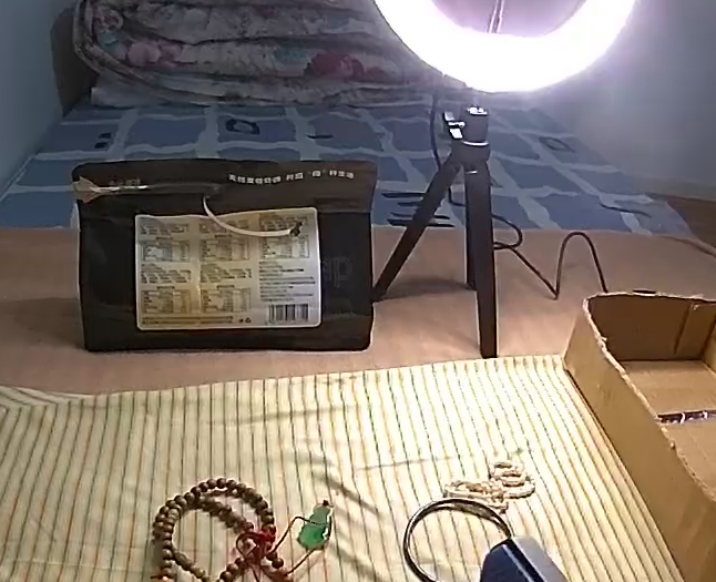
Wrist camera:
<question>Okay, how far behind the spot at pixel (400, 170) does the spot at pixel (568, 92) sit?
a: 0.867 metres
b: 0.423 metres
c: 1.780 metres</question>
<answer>a</answer>
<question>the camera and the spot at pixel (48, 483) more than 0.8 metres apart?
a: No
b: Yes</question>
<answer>a</answer>
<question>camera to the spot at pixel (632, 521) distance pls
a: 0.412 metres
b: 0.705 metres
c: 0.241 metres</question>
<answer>a</answer>
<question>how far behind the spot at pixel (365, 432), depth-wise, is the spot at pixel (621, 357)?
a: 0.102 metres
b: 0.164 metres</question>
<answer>a</answer>
